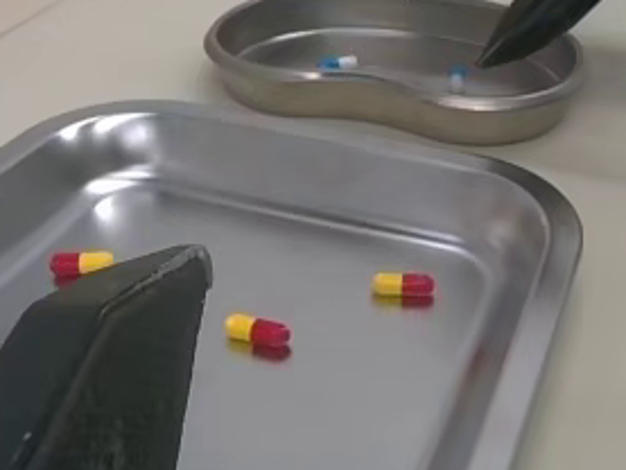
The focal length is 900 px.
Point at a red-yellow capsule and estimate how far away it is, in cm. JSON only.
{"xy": [389, 285], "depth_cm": 29.2}
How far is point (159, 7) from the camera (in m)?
0.494
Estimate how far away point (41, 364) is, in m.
0.069
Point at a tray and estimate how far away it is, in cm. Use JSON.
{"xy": [270, 44], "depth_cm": 44.7}
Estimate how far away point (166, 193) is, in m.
0.340
